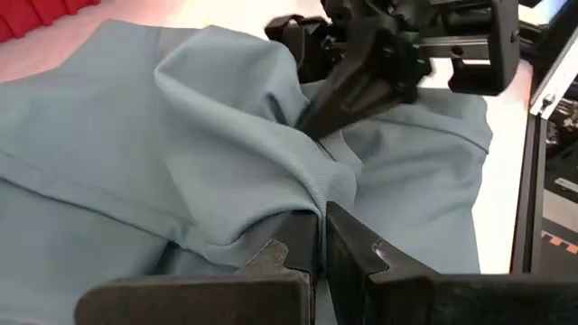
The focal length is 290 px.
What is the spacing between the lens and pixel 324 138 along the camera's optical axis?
16.6 centimetres

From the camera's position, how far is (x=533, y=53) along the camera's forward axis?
1.283 feet

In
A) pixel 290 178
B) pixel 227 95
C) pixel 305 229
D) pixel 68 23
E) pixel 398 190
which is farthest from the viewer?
pixel 68 23

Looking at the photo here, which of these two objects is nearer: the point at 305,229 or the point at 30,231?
the point at 305,229

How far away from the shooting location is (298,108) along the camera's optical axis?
6.45 inches

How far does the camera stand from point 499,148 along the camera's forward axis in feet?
0.998

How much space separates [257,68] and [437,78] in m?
0.281

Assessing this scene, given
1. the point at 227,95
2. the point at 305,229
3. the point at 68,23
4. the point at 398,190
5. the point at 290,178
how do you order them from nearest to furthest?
the point at 305,229, the point at 290,178, the point at 227,95, the point at 398,190, the point at 68,23

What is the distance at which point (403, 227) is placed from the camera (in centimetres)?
21.4

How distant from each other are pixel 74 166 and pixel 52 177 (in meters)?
0.015

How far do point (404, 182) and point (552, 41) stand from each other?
12.63 inches

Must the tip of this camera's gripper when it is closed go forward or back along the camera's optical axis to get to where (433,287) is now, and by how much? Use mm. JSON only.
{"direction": "back", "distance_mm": 74}

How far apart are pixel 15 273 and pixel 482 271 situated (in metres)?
0.318

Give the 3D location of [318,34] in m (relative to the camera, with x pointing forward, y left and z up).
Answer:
(0.218, -0.020, 0.098)

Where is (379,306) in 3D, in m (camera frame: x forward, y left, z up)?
(0.051, -0.016, -0.025)

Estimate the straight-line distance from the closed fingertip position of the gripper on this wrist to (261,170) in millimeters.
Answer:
31

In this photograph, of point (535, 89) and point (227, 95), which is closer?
point (227, 95)

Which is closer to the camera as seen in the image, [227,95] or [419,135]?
[227,95]

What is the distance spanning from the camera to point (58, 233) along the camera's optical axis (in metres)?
0.193

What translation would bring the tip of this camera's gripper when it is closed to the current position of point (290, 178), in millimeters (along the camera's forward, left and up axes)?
(5, 11, 14)

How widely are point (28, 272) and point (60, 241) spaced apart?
0.073 ft

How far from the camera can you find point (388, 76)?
0.170 m

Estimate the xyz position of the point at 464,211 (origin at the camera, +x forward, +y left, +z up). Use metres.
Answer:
(0.235, -0.140, -0.038)

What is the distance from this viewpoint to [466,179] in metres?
0.240

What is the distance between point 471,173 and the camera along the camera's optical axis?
24.4 centimetres

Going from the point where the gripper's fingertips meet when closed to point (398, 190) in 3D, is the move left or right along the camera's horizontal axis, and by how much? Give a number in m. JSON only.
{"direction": "right", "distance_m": 0.074}

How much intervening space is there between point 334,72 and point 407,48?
4.3 cm
